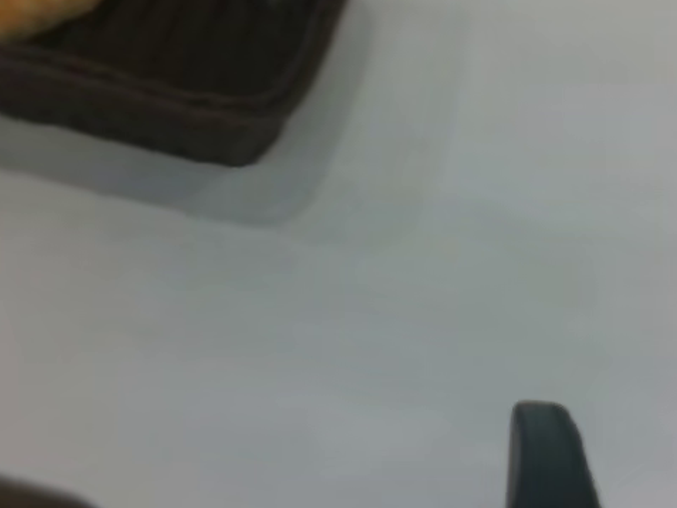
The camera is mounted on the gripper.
distance camera the basket at [234, 101]
[centimetres] Roughly is fine. Answer: About 42 cm.
Any idea how far the basket at [234, 101] is from pixel [504, 378], in centimetres? Roughly is fine. Answer: That's roughly 20 cm.
From this vantage point, how far off is pixel [385, 348], in centimetres? Roughly is fine. Answer: 46 cm.
From where the camera stands, is pixel [508, 10] or pixel [504, 378] closer? Answer: Pixel [504, 378] is closest.
Which is the far one, pixel [71, 161] or pixel [189, 112]? Answer: Probably pixel [71, 161].
